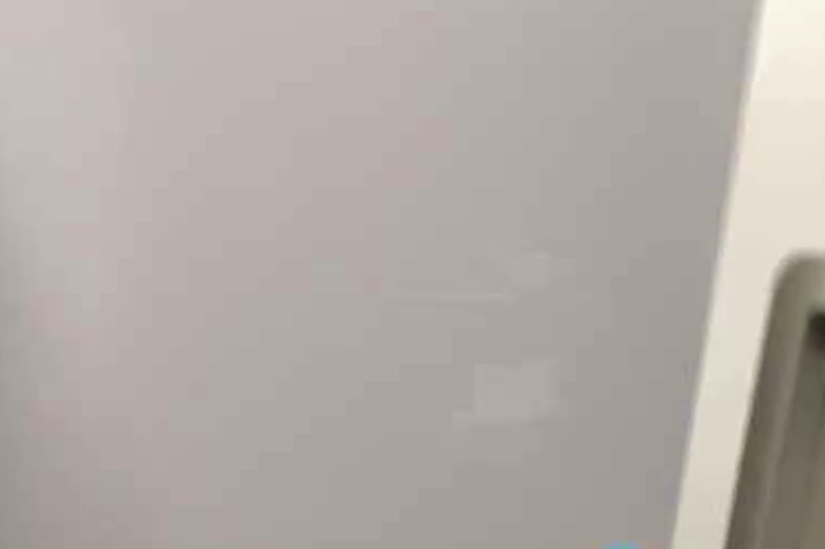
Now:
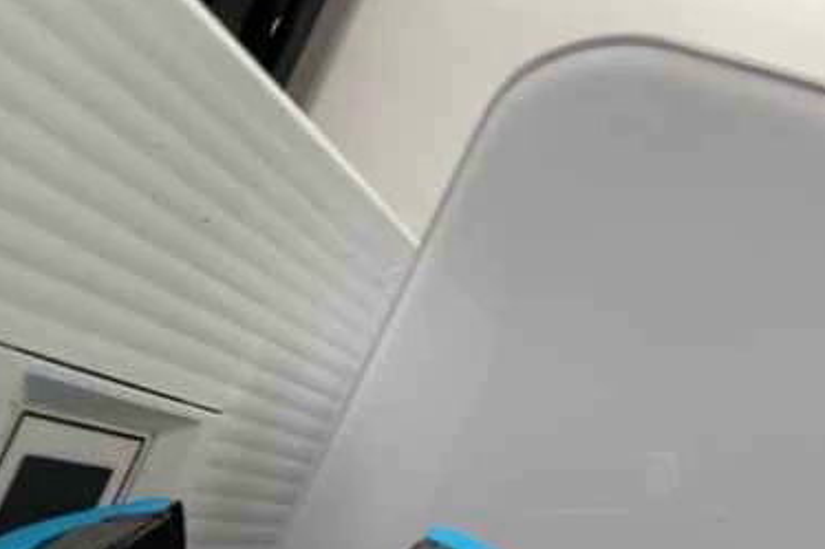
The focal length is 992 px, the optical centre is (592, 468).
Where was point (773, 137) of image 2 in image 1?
out of view
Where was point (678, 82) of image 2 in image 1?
out of view
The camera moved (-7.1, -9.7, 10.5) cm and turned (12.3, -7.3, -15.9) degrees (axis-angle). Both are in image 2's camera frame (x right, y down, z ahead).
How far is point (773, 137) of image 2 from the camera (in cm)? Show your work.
Same point in image 1: out of view, so can't triangulate
Depth: about 25.0 cm
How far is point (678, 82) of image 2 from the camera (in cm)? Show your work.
Same point in image 1: out of view, so can't triangulate
Depth: about 25.4 cm
